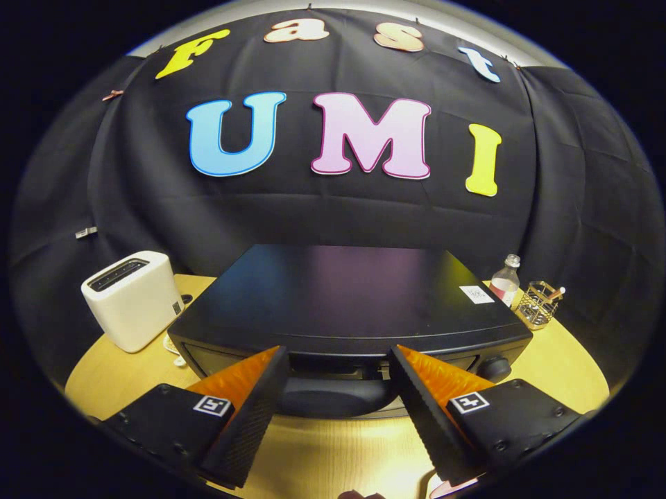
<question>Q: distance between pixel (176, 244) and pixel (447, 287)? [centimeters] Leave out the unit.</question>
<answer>77.9</answer>
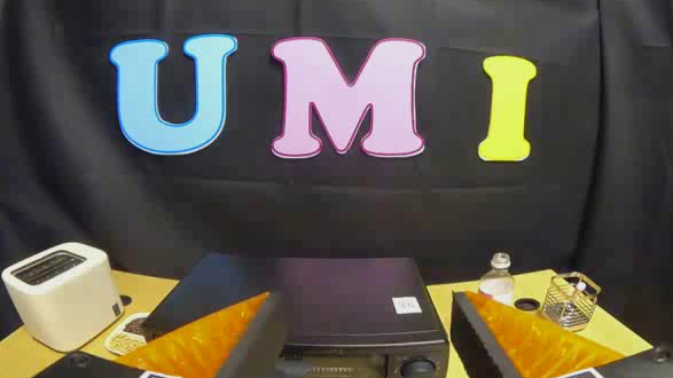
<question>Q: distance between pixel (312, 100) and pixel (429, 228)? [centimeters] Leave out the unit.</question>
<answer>46.4</answer>
